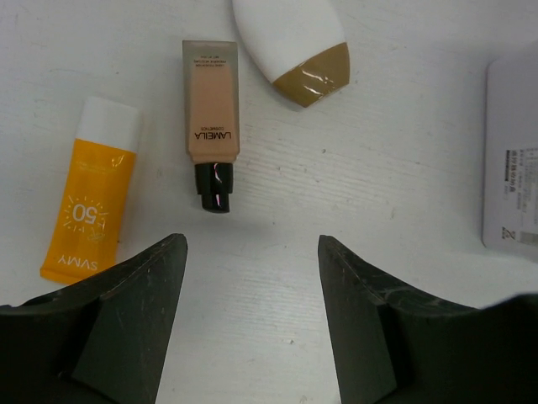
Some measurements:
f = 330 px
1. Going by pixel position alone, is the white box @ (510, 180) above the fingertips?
Yep.
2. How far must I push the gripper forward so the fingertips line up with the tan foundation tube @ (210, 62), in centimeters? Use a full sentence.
Projected onto the approach axis, the distance from the fingertips to the tan foundation tube @ (210, 62) comes to 10.0cm.
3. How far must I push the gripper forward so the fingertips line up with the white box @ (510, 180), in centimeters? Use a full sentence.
Projected onto the approach axis, the distance from the fingertips to the white box @ (510, 180) comes to 7.4cm.
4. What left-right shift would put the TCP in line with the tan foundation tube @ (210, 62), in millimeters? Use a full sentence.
Measured sideways from the fingers, the position of the tan foundation tube @ (210, 62) is 25mm to the left.
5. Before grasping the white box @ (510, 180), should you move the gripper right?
Yep
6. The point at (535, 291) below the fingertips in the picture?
Yep.
